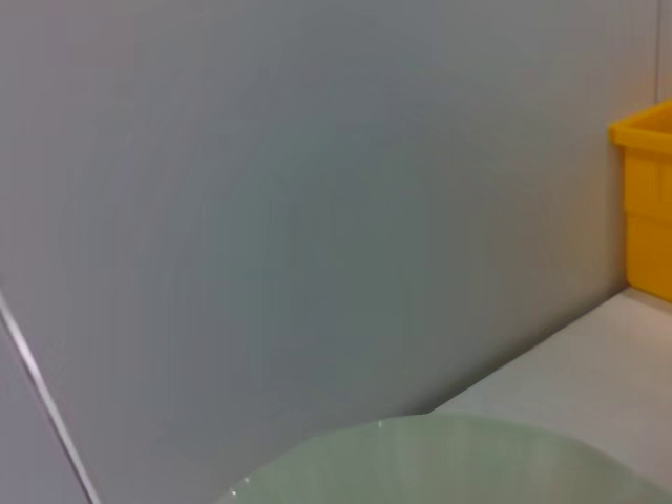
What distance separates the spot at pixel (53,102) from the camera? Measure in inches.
9.2
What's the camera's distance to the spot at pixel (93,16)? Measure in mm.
231
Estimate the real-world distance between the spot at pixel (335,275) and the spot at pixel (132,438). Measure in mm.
121
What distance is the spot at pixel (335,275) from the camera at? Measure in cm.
32.4
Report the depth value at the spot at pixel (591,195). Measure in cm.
41.7
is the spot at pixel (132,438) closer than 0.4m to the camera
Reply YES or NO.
YES.
